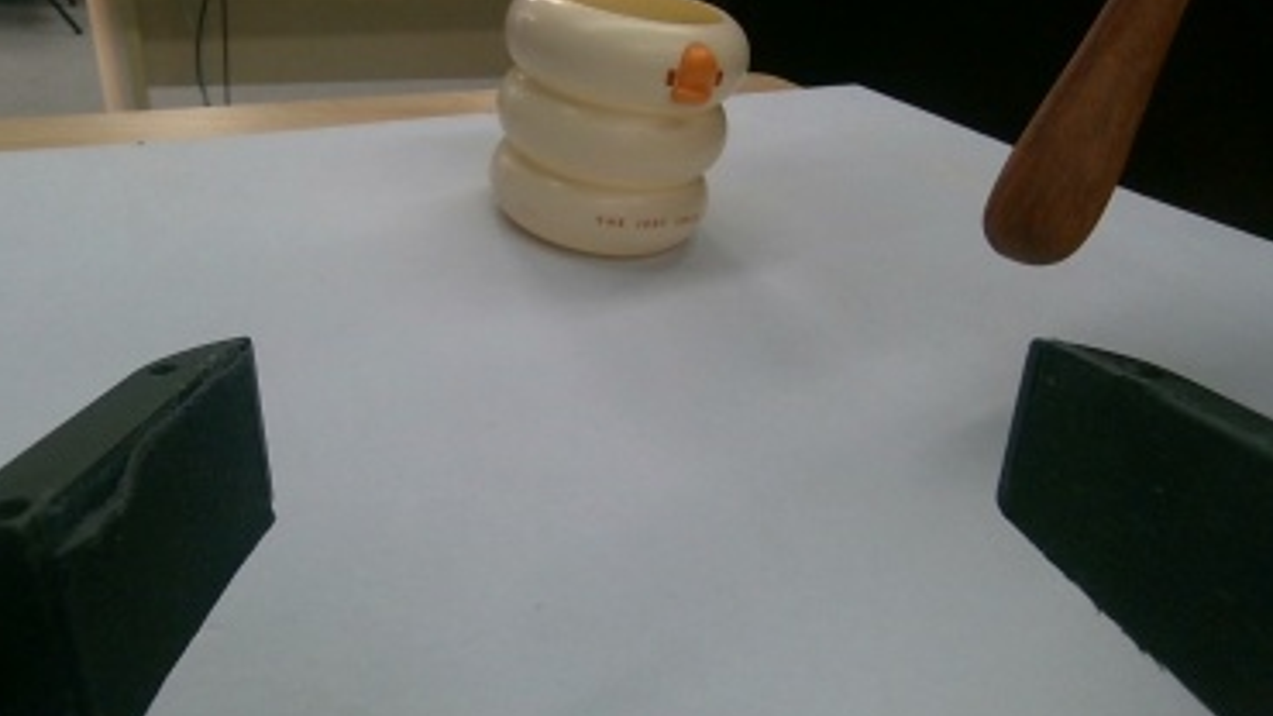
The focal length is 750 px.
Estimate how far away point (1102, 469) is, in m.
0.080
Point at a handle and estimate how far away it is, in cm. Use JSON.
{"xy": [1057, 180], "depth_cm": 21.3}
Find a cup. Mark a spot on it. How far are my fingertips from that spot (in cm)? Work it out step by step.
Where the fingertips would meet: at (620, 364), depth ≈ 11.2 cm
Cup: at (627, 49), depth ≈ 27.9 cm
Ahead = object depth − fingertip depth = 27.9 − 11.2 = 16.7 cm
Right of the fingertips ≈ 1.8 cm
Down from the fingertips ≈ -11.5 cm
Total distance = √(ahead² + right² + down²) = √(16.7² + 1.8² + (-11.5)²) = 20.4 cm
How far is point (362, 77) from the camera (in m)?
1.580
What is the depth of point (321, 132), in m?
0.409
